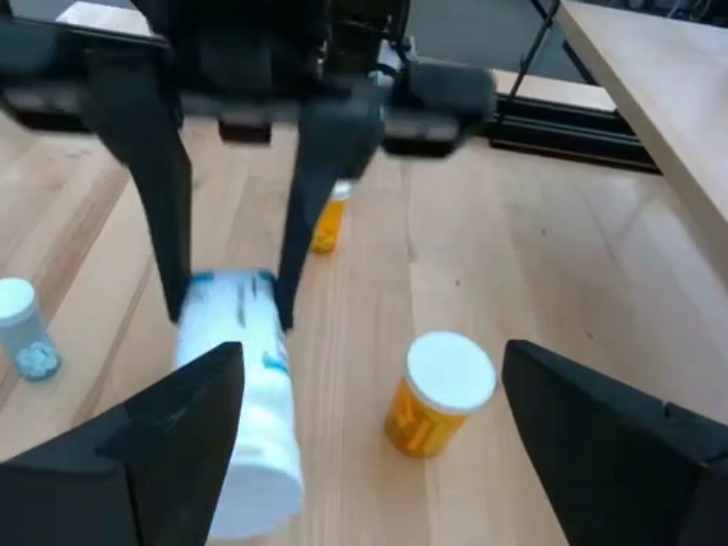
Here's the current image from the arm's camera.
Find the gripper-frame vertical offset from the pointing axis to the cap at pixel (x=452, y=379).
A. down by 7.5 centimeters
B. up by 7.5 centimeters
A.
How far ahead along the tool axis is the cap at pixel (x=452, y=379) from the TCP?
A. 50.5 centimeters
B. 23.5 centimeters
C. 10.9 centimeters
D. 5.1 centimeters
C.
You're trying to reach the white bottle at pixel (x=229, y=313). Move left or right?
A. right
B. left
B.
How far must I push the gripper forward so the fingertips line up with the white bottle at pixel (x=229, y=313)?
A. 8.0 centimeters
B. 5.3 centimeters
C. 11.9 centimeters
B.
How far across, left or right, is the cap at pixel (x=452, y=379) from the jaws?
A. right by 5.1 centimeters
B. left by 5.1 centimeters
A.
